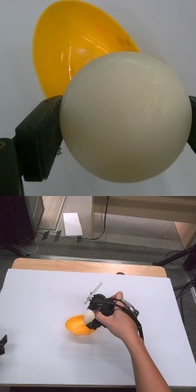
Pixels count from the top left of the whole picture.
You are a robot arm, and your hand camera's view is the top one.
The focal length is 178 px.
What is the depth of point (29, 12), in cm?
19.6
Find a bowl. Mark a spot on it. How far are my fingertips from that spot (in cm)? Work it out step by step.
Where the fingertips would meet: pixel (123, 108), depth ≈ 11.2 cm
Bowl: pixel (71, 45), depth ≈ 15.4 cm
Ahead = object depth − fingertip depth = 15.4 − 11.2 = 4.2 cm
Right of the fingertips ≈ -4.1 cm
Down from the fingertips ≈ -5.2 cm
Distance = √(ahead² + right² + down²) = √(4.2² + (-4.1)² + (-5.2)²) = 7.8 cm
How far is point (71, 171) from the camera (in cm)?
17.7
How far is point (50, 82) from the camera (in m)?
0.142
